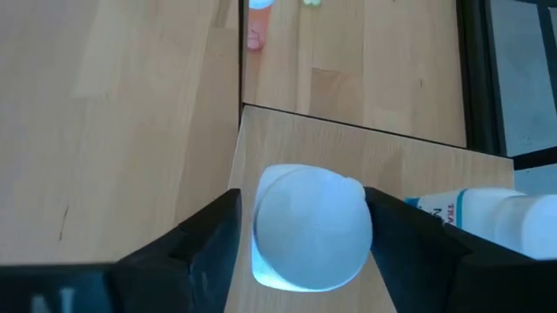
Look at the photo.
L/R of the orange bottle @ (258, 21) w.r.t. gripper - left
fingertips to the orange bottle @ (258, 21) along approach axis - 16.3 centimetres
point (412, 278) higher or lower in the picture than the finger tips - lower
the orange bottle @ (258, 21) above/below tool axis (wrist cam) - up by 7.9 centimetres
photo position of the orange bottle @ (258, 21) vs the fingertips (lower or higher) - higher
